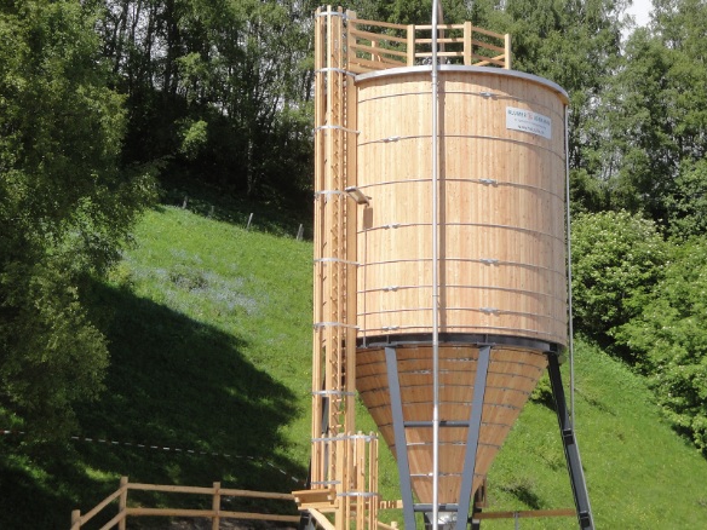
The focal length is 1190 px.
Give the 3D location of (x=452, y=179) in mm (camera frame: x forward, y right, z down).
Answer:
(21090, 1751, -1515)

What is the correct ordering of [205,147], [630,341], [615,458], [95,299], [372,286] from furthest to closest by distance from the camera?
[205,147]
[630,341]
[615,458]
[95,299]
[372,286]

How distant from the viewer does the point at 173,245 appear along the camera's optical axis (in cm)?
4965

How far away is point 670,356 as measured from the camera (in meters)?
51.1

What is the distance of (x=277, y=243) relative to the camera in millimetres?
55595

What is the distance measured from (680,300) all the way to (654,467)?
38.4 feet

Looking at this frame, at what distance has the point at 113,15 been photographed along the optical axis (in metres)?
70.2

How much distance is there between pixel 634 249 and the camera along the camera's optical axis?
5873 centimetres

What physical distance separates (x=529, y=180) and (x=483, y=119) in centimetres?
142

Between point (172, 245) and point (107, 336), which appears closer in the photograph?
point (107, 336)

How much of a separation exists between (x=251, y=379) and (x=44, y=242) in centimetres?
1223

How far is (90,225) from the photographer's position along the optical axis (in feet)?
158

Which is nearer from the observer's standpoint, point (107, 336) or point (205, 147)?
point (107, 336)

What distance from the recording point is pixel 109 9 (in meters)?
70.0

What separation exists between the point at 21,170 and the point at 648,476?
2667cm

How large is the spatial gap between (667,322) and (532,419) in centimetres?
1230

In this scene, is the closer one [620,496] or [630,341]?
[620,496]

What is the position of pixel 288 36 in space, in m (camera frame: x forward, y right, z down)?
(68.98, -3.75, -13.21)

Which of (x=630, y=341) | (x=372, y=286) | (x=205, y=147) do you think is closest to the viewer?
(x=372, y=286)

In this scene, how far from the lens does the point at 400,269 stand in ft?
69.4

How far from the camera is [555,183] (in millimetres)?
22310

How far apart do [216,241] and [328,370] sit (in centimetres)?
3142

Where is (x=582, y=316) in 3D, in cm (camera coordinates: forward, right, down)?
(5751, 1113, 250)
